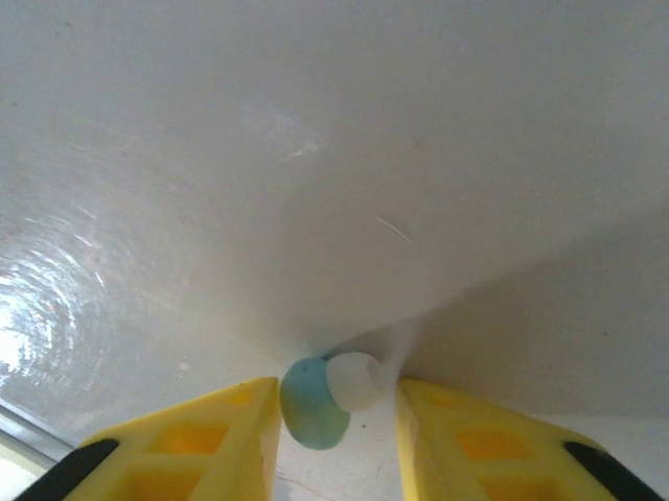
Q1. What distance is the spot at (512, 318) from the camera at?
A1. Approximately 7.3 centimetres

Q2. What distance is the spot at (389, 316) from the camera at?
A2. Approximately 8.2 centimetres

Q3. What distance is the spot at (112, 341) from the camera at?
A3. Approximately 12.0 centimetres

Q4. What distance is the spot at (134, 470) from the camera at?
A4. Approximately 5.7 centimetres

